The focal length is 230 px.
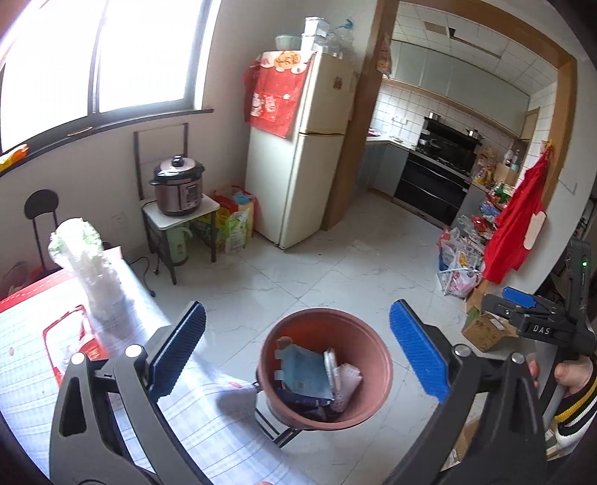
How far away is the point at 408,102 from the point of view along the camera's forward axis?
2681 mm

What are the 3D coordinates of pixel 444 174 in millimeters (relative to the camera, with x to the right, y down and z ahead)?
(1814, -813, 2378)

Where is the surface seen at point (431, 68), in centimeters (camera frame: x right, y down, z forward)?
(175.0, -225.3, 201.5)

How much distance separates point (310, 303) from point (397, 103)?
10.356 ft

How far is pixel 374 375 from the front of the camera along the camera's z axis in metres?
0.405

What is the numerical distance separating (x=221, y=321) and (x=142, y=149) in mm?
1078

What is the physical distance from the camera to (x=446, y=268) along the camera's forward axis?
177.7cm

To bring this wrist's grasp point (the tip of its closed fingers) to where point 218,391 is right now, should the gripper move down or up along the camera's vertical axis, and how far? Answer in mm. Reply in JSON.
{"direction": "down", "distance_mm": 170}

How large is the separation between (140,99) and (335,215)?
1813 millimetres

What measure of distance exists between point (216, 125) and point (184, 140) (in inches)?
10.20

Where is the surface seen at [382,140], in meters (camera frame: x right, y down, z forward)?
(0.992, -1.178, 2.434)

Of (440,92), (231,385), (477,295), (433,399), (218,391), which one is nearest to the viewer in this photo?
(218,391)

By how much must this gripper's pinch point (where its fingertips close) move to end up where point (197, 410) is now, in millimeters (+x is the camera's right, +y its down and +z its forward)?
(-130, 184, 82)

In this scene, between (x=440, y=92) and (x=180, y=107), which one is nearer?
(x=180, y=107)

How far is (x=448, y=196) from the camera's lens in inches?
95.99

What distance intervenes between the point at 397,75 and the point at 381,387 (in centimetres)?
345.0

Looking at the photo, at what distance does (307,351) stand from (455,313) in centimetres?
163.3

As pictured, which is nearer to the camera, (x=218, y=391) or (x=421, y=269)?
(x=218, y=391)

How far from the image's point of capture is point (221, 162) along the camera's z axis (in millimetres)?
1555

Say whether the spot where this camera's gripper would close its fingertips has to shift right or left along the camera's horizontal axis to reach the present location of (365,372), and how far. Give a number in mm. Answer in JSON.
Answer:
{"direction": "right", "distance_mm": 150}

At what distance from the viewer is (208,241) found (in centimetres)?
146.2

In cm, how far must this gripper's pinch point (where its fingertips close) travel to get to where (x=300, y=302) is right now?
127.6

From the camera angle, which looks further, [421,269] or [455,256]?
[421,269]

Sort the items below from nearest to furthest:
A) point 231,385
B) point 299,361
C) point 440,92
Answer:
point 231,385
point 299,361
point 440,92

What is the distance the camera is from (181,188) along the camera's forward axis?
39.21 inches

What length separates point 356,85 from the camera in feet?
4.464

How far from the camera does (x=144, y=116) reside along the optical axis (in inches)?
39.55
